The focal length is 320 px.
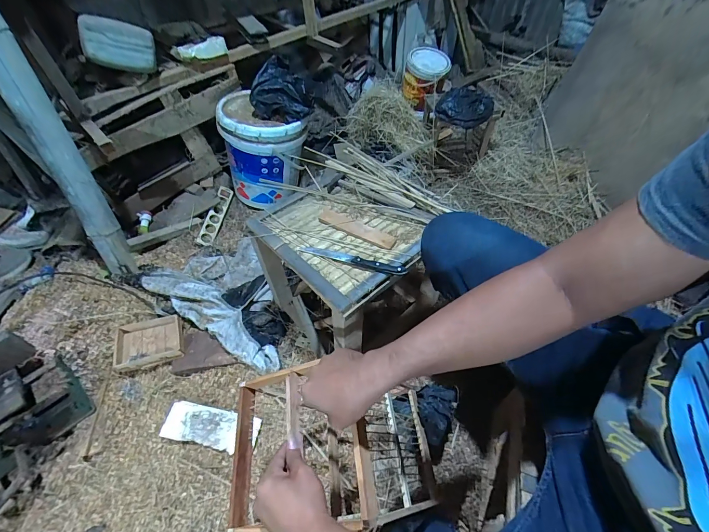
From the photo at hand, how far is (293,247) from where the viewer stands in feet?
2.291

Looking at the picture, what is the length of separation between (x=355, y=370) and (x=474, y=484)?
579 millimetres

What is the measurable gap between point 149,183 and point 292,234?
850 millimetres

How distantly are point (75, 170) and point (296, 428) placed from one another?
2.972ft

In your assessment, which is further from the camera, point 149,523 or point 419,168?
point 419,168

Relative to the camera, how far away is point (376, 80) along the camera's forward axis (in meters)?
1.519

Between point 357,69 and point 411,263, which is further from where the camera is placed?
point 357,69

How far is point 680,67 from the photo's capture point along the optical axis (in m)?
1.111

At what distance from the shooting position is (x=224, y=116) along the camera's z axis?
3.540 ft

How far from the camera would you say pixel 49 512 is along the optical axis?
0.711 meters

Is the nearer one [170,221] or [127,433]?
[127,433]

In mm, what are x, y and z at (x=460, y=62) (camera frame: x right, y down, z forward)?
(658, -1266, 2011)

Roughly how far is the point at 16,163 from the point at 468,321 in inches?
67.56

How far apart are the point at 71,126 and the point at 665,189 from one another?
1.383 m

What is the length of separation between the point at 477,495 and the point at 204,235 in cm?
117.4

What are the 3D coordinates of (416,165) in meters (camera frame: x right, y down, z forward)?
(0.258, -0.416, 1.344)

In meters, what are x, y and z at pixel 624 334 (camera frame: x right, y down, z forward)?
(0.375, 0.095, 0.450)

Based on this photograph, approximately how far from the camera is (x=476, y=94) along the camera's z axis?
4.166 feet

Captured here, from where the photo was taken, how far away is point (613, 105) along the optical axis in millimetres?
1229

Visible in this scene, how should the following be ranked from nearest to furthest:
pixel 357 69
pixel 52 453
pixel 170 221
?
pixel 52 453
pixel 170 221
pixel 357 69

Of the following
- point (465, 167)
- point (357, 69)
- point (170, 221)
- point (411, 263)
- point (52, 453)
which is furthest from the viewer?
point (357, 69)

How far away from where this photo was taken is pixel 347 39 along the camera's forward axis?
6.086 ft

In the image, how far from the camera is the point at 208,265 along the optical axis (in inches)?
43.02
